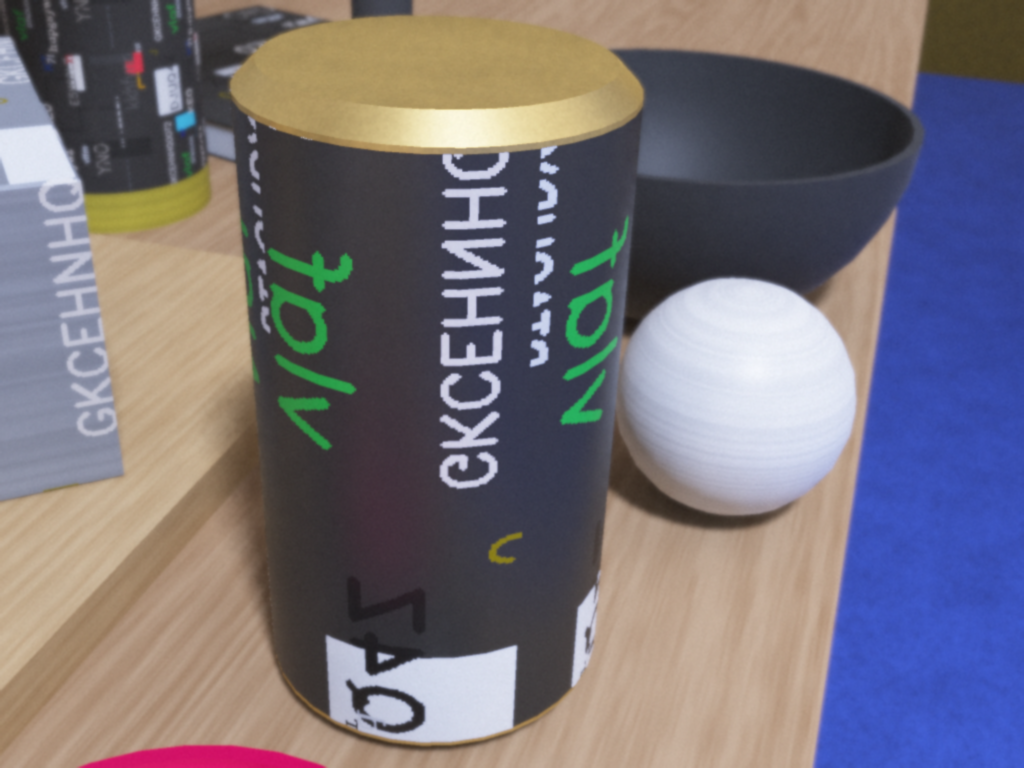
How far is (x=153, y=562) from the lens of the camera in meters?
0.262

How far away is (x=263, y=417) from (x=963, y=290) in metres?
2.148

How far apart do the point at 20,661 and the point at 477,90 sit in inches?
5.39

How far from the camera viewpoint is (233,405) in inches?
12.02

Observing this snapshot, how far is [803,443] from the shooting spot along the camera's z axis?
10.36 inches

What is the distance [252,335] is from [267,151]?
38mm

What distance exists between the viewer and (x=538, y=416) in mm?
191

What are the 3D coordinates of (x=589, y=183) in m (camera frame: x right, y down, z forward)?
(0.011, -0.030, 0.176)

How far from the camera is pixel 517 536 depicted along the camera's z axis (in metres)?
0.201

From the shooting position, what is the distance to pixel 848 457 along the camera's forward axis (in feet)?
1.045

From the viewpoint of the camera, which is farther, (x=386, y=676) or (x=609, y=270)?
(x=386, y=676)

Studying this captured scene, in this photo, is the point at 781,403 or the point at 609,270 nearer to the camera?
the point at 609,270

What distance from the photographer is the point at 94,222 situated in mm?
429

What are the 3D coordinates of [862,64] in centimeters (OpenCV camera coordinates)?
(20.2, -18.4, 68.6)

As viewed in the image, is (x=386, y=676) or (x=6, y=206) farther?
(x=6, y=206)

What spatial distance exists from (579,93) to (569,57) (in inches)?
0.81

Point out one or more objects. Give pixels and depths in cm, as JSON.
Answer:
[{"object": "can", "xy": [435, 358], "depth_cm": 18.0}]

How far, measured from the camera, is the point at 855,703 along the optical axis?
1.243 m
